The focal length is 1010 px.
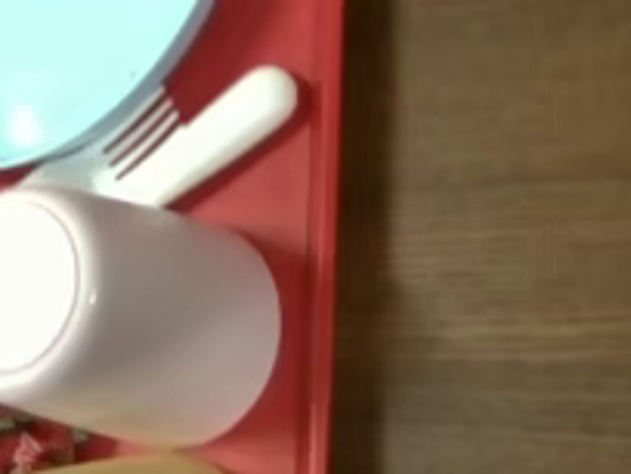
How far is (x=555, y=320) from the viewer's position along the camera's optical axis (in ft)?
0.93

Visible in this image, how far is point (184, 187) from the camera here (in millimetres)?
332

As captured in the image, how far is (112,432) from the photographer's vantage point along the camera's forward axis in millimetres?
290

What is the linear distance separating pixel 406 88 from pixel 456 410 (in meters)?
0.10

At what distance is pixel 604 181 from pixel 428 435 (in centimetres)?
8.9

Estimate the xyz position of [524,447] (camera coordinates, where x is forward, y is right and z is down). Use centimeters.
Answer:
(27.9, 5.8, 5.9)

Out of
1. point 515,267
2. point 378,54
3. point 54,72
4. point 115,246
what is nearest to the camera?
point 115,246

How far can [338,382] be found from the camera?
1.003ft

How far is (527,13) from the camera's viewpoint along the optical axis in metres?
0.31

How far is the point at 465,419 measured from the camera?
0.29 m

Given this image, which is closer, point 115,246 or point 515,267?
point 115,246

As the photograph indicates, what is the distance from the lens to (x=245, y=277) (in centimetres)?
30.2

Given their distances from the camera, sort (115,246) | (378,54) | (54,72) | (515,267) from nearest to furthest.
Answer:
1. (115,246)
2. (515,267)
3. (378,54)
4. (54,72)

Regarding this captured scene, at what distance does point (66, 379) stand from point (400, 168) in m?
0.12

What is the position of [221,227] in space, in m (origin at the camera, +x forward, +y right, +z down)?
(0.330, -0.031, -0.003)

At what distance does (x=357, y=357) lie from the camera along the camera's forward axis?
30.5 cm

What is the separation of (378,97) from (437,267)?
0.06 metres

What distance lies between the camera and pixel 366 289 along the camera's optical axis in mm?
309

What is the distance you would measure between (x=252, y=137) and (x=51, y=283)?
0.10 metres

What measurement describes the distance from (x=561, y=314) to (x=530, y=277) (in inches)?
0.55

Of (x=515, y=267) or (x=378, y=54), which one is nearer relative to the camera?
(x=515, y=267)

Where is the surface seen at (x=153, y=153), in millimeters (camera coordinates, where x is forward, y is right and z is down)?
(338, -54, -28)
